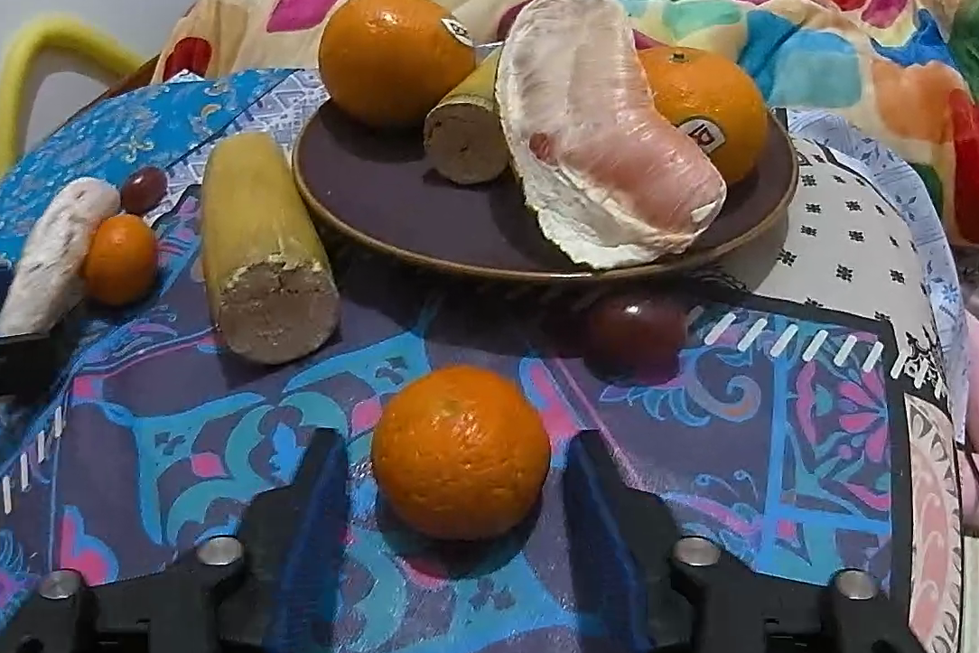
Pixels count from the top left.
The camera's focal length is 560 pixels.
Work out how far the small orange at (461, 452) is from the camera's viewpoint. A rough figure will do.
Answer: 10 cm
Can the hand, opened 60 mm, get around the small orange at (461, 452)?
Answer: yes
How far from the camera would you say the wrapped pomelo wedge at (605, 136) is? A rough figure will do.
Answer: 15 cm
